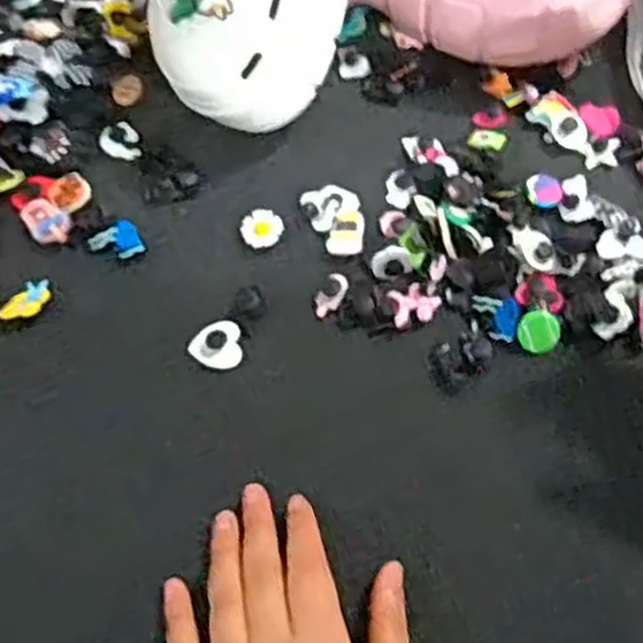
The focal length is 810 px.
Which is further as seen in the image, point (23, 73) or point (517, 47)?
point (23, 73)

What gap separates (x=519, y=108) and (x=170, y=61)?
0.22m

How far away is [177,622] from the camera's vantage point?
0.40 metres

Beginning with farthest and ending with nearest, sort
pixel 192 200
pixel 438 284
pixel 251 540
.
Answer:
pixel 192 200, pixel 438 284, pixel 251 540

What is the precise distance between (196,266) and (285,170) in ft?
0.28

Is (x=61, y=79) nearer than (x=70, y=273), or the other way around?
(x=70, y=273)

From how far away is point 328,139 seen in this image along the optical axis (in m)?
0.54

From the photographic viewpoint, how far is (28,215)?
0.52 m

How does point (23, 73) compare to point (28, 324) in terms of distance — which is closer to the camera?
point (28, 324)

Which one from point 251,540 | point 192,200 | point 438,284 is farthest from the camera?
point 192,200

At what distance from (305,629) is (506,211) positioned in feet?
0.82

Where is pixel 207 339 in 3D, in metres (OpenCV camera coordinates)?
(-0.061, 0.009, 0.471)

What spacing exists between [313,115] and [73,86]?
157mm

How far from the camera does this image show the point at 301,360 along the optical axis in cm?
46.8

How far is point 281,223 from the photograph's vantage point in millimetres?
502

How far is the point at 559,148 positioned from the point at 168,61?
25.0 cm

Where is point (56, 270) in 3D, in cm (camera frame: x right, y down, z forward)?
(-15.0, -3.1, 50.3)

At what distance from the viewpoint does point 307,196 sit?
0.51 m

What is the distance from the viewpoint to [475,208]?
1.565ft

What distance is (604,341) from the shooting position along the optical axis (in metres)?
0.44

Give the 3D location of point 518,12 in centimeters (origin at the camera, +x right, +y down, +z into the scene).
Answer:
(12.2, -19.4, 48.3)

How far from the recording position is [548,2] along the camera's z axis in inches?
18.79
